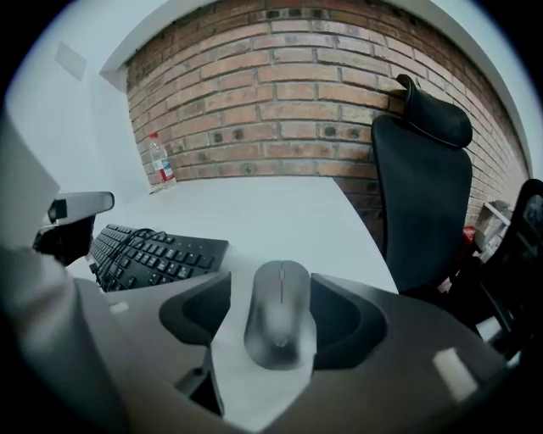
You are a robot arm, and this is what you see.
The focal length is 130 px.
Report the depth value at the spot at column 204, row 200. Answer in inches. 13.0 in
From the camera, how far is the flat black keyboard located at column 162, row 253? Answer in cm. 14.1 cm
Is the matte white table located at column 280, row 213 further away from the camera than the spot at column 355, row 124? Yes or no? no
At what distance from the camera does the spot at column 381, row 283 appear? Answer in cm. 12.0 cm
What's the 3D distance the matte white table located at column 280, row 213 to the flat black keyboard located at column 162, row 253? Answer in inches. 8.4 in
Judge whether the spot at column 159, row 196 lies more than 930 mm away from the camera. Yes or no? no
